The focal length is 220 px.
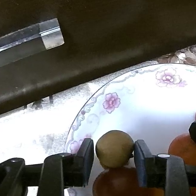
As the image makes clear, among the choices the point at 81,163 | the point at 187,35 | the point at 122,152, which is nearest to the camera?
the point at 81,163

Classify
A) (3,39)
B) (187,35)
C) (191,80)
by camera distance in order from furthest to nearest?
1. (187,35)
2. (191,80)
3. (3,39)

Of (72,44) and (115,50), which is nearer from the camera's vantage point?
(72,44)

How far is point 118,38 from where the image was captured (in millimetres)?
230

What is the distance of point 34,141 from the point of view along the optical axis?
8.76 inches

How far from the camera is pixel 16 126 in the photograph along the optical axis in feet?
0.77

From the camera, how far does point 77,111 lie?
234 mm

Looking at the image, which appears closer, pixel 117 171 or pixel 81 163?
pixel 81 163

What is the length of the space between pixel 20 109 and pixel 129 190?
0.16 metres

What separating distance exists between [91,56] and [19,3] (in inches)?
3.80

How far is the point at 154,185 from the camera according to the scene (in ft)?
0.35

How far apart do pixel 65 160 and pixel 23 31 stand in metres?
0.13

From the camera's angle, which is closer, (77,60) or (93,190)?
(93,190)

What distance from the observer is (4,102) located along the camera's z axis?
241 millimetres

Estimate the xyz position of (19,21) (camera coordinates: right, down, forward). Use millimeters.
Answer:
(-71, -67, 183)

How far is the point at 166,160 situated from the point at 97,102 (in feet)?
0.38

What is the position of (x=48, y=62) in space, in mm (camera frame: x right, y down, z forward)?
(-51, -36, 225)

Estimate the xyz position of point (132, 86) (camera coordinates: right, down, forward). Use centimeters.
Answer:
(3.4, -1.1, 21.9)

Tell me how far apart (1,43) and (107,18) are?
104 mm

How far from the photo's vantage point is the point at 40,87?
9.62 inches

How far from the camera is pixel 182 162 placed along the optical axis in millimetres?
93

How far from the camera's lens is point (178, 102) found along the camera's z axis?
0.21 meters

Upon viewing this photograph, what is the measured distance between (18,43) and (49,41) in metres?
0.03
